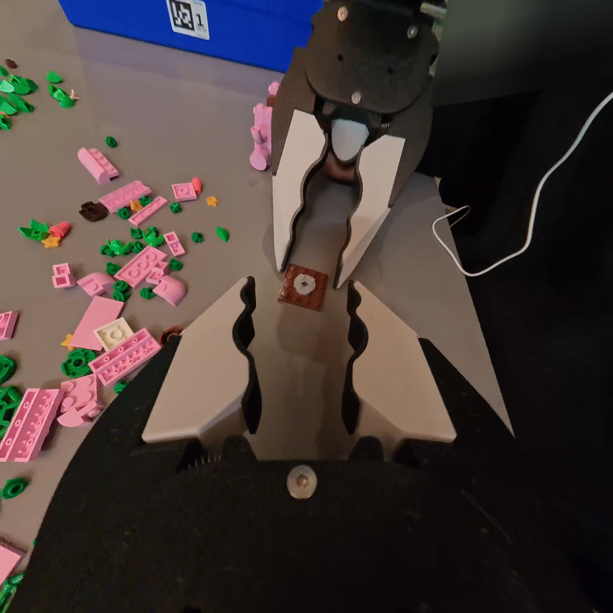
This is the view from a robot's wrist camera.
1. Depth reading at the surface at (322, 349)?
It's roughly 6.9 inches from the lens.
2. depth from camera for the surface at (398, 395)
The surface at (398, 395) sits about 2.8 inches away.
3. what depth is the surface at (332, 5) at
Estimated at 5.6 inches.
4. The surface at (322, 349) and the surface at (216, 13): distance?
I get 14.9 inches.
